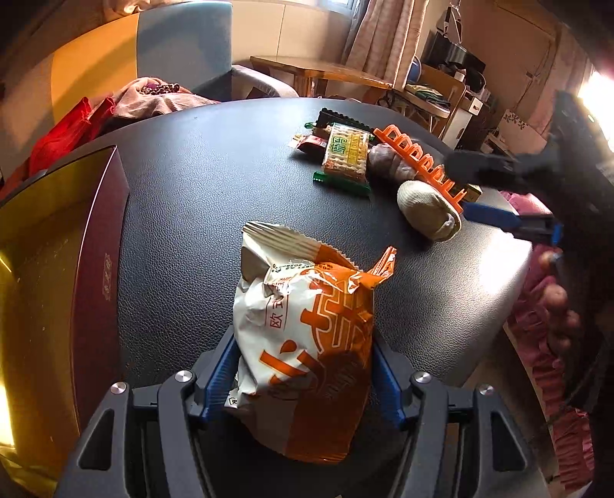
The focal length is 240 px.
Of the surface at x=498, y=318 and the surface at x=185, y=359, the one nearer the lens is the surface at x=185, y=359.
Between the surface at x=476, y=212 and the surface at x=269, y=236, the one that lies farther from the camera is the surface at x=476, y=212.
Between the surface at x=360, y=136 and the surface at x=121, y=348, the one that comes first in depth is the surface at x=121, y=348.
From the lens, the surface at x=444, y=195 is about 20.4 cm away.
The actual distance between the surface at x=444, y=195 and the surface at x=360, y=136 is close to 12.5 cm.
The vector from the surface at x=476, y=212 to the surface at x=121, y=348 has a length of 30.3 cm.
